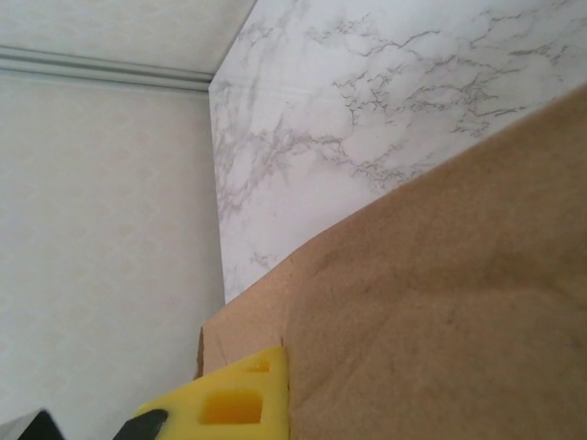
The camera is separated from the spot at (16,24) by 0.550 m.
The spot at (20,315) appears at a camera distance of 0.585 m.
Of the spot at (121,314) and the spot at (177,4), the more remote from the camera is the spot at (121,314).
Seen from the camera, the spot at (85,22) lies at a depth of 0.560 m.
Relative to the camera, the spot at (60,126) sits at a depth of 0.649 m.
